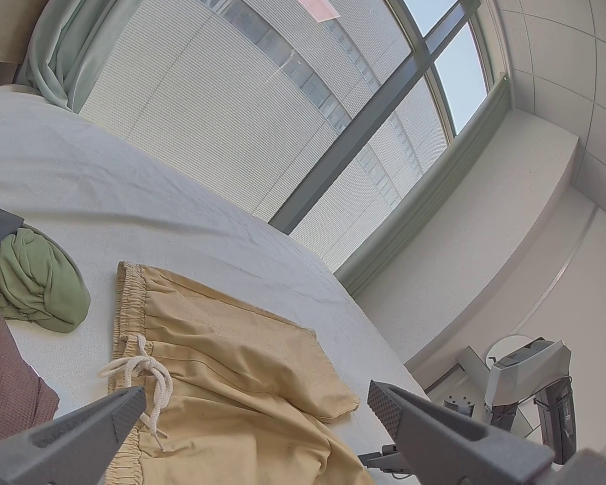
### Could you check which is nearer to the camera, the surface at (x=200, y=213) or the surface at (x=443, y=350)?
[A] the surface at (x=443, y=350) [B] the surface at (x=200, y=213)
[B] the surface at (x=200, y=213)

### Please compute the straight-line distance between the surface at (x=232, y=91) and the surface at (x=236, y=138).
[A] 16 centimeters [B] 24 centimeters [C] 38 centimeters
[B] 24 centimeters

### Would you say the surface at (x=220, y=264) sits under 36 centimeters away from the camera?
[A] No [B] Yes
[A] No

### please estimate depth for the surface at (x=175, y=223)
[A] 53 centimeters [B] 17 centimeters [C] 36 centimeters [D] 25 centimeters
[A] 53 centimeters

### Find the distance between the surface at (x=236, y=138) and the camera.
[A] 205 centimeters [B] 120 centimeters
[B] 120 centimeters

### Can you tell how far the surface at (x=395, y=328) is from the camera?
[A] 196 centimeters [B] 324 centimeters
[A] 196 centimeters

### Let me know the depth of the surface at (x=232, y=91).
[A] 67 centimeters [B] 105 centimeters [C] 43 centimeters [D] 27 centimeters
[B] 105 centimeters

